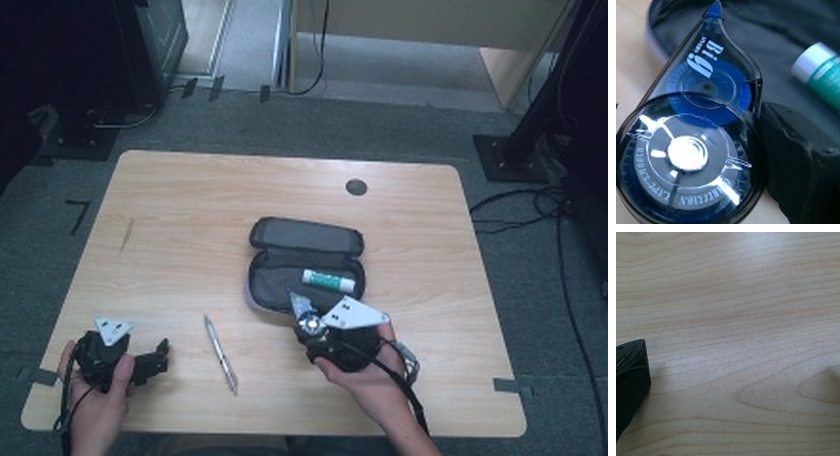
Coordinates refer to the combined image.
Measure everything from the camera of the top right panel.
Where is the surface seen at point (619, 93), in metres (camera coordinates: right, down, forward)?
(-0.075, -0.013, 0.200)

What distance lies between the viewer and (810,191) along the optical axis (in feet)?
0.25

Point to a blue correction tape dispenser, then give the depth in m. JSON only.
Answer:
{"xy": [689, 168], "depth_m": 0.085}

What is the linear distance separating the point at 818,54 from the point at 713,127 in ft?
0.46

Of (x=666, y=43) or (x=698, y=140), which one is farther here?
(x=666, y=43)

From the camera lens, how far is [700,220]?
82 mm

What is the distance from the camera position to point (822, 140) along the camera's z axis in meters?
0.08

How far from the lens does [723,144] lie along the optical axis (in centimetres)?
9.1

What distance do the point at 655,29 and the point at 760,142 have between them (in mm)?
141

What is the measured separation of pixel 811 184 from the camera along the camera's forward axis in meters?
0.07

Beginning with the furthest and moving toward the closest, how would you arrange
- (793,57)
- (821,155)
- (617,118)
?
1. (793,57)
2. (617,118)
3. (821,155)

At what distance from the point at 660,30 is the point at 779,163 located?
6.15 inches

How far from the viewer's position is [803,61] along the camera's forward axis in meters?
0.21

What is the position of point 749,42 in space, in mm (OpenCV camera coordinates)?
(15, -54, 239)

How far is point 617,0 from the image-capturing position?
0.26 metres

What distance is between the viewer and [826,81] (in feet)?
0.68

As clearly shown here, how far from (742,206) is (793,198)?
1.4cm

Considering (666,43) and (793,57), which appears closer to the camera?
(666,43)
